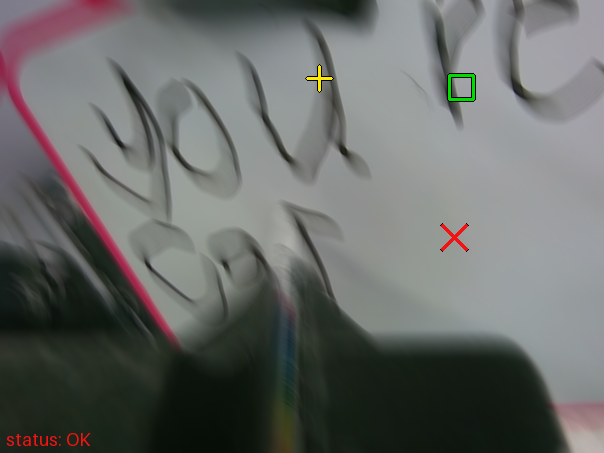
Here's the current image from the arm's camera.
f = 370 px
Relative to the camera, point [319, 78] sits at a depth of 153 millimeters.
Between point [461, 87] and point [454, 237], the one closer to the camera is point [461, 87].
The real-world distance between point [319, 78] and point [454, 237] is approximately 99 millimeters.
